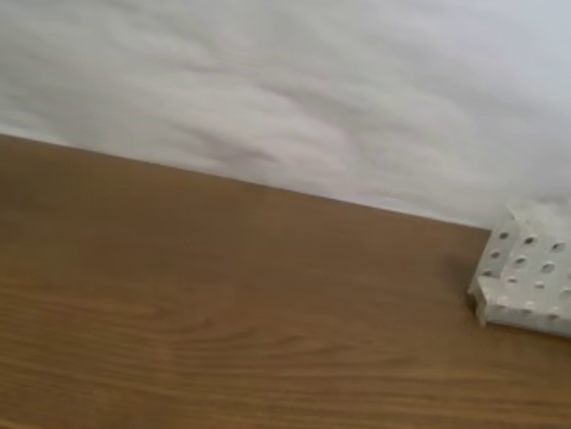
Query: is the surface at [122, 65] further away than 10 inches from cam
Reply YES or NO.
Result: YES
Query: is the surface at [173, 102] further away than 50 inches from cam
Reply YES or NO.
Result: NO
Query: is the surface at [264, 92] further away than 35 inches from cam
Reply YES or NO.
Result: NO
Query: is the surface at [120, 422] further away than 7 inches from cam
Reply YES or NO.
Result: YES
